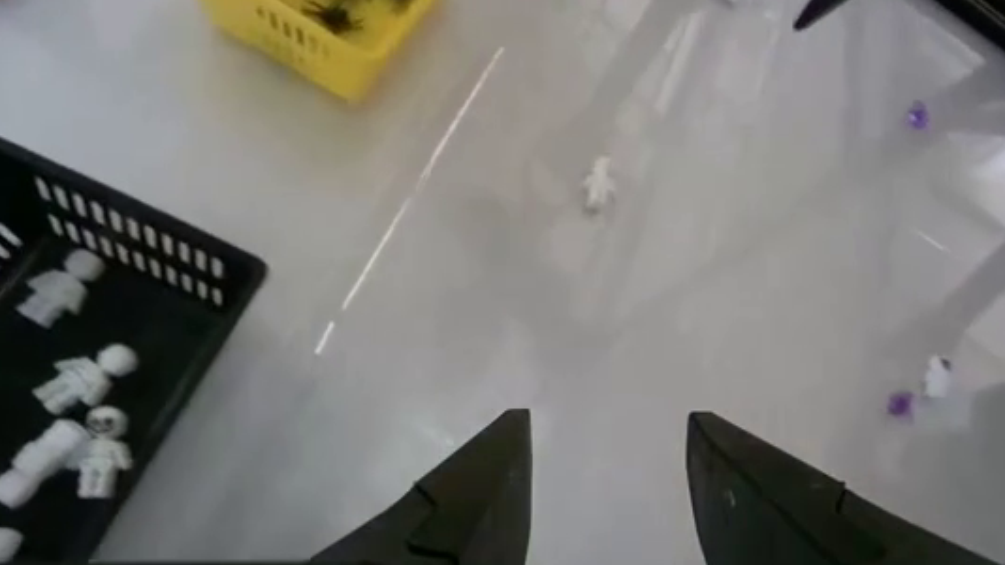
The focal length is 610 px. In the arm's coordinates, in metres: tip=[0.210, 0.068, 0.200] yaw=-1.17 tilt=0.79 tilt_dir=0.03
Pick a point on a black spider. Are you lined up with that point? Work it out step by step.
Black spider: pixel (352, 23)
Going straight down, the gripper lands at: (429, 519)
Gap right in the image: about -0.070 m
Gap up in the image: about 0.275 m
Image right, in the arm's axes = (cos(yaw), sin(yaw)) = (cos(-1.17), sin(-1.17)) = (0.390, -0.921)
Image up, in the arm's axes = (-sin(yaw), cos(yaw)) = (0.921, 0.390)
Move = gap right * image right + gap up * image up = -0.070 * (0.390, -0.921) + 0.275 * (0.921, 0.390) = (0.226, 0.172) m
Goal = tip + move = (0.210, 0.068) + (0.226, 0.172) = (0.436, 0.240) m
Length of the move = sqrt(0.226^2 + 0.172^2) = 0.284 m
Lined up (within 0.02 m)? 0.284 >= 0.02, so no
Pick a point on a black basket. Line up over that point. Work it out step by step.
Black basket: pixel (31, 211)
Going straight down, the gripper lands at: (429, 519)
Gap right in the image: about -0.178 m
Gap up in the image: about 0.113 m
Image right, in the arm's axes = (cos(yaw), sin(yaw)) = (cos(-1.17), sin(-1.17)) = (0.390, -0.921)
Image up, in the arm's axes = (-sin(yaw), cos(yaw)) = (0.921, 0.390)
Move = gap right * image right + gap up * image up = -0.178 * (0.390, -0.921) + 0.113 * (0.921, 0.390) = (0.035, 0.208) m
Goal = tip + move = (0.210, 0.068) + (0.035, 0.208) = (0.245, 0.276) m
Length of the move = sqrt(0.035^2 + 0.208^2) = 0.211 m
Lined up before moving (within 0.02 m)? 0.211 >= 0.02, so no
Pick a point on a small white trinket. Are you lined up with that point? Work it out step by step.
Small white trinket: pixel (59, 290)
Going straight down, the gripper lands at: (429, 519)
Gap right in the image: about -0.165 m
Gap up in the image: about 0.085 m
Image right, in the arm's axes = (cos(yaw), sin(yaw)) = (cos(-1.17), sin(-1.17)) = (0.390, -0.921)
Image up, in the arm's axes = (-sin(yaw), cos(yaw)) = (0.921, 0.390)
Move = gap right * image right + gap up * image up = -0.165 * (0.390, -0.921) + 0.085 * (0.921, 0.390) = (0.014, 0.185) m
Goal = tip + move = (0.210, 0.068) + (0.014, 0.185) = (0.224, 0.253) m
Length of the move = sqrt(0.014^2 + 0.185^2) = 0.186 m
Lined up (within 0.02 m)? 0.186 >= 0.02, so no
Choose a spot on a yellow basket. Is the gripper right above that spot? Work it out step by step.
Yellow basket: pixel (339, 61)
Going straight down, the gripper lands at: (429, 519)
Gap right in the image: about -0.071 m
Gap up in the image: about 0.218 m
Image right, in the arm's axes = (cos(yaw), sin(yaw)) = (cos(-1.17), sin(-1.17)) = (0.390, -0.921)
Image up, in the arm's axes = (-sin(yaw), cos(yaw)) = (0.921, 0.390)
Move = gap right * image right + gap up * image up = -0.071 * (0.390, -0.921) + 0.218 * (0.921, 0.390) = (0.173, 0.150) m
Goal = tip + move = (0.210, 0.068) + (0.173, 0.150) = (0.383, 0.218) m
Length of the move = sqrt(0.173^2 + 0.150^2) = 0.229 m
Lined up (within 0.02 m)? 0.229 >= 0.02, so no
